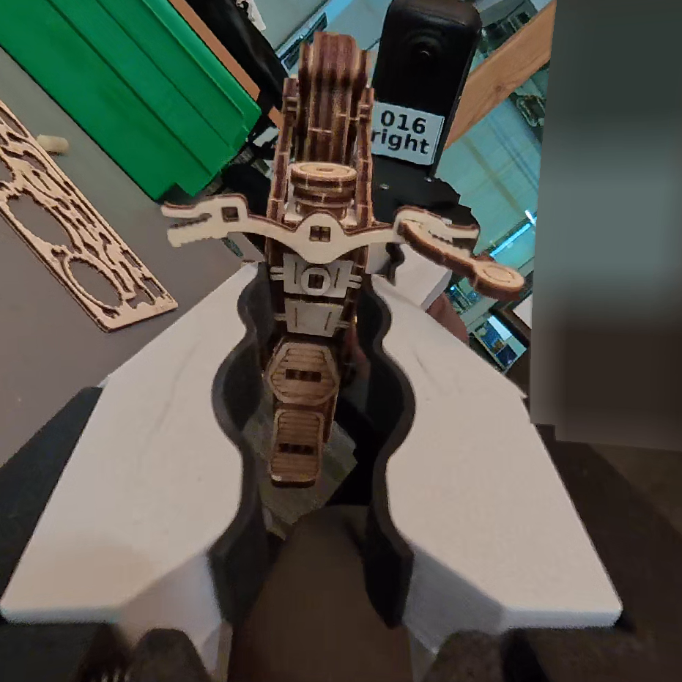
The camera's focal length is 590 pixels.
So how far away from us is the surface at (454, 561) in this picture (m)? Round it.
approximately 0.07 meters

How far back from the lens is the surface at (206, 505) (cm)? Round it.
approximately 8 centimeters

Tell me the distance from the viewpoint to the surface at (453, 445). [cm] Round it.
approximately 9 centimeters

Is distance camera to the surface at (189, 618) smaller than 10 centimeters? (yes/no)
yes

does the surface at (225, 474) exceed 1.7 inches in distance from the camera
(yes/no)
yes

